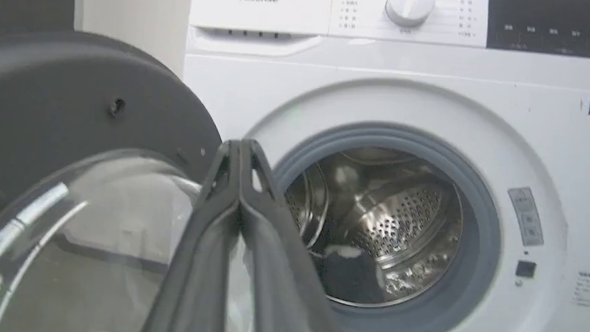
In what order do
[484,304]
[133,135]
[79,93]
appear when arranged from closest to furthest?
[79,93]
[133,135]
[484,304]

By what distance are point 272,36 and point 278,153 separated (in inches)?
6.58

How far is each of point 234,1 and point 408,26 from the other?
0.771ft

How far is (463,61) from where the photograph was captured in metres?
0.439

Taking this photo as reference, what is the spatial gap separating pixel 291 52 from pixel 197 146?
0.634ft

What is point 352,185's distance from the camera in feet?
2.691

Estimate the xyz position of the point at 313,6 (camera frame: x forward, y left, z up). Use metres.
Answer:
(0.438, -0.025, 0.216)

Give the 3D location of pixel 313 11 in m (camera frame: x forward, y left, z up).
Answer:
(0.439, -0.025, 0.208)

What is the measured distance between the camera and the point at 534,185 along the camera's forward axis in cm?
47.3

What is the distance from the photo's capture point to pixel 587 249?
1.541 feet

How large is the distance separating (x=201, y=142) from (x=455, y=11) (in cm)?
36.3

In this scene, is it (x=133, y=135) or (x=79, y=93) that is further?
(x=133, y=135)

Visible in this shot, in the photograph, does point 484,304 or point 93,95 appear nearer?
point 93,95

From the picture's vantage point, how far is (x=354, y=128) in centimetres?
47.8

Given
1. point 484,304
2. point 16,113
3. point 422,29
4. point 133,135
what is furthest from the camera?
point 484,304

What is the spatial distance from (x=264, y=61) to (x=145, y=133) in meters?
0.227

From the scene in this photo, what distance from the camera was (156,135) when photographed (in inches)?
11.35

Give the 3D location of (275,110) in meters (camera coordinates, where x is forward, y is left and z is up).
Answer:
(0.462, 0.028, 0.078)

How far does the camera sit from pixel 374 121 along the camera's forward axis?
0.474 m

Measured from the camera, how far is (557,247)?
484mm

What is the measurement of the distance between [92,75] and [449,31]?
423 millimetres

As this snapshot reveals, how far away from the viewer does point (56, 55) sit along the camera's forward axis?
184 millimetres

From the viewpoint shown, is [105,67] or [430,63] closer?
[105,67]
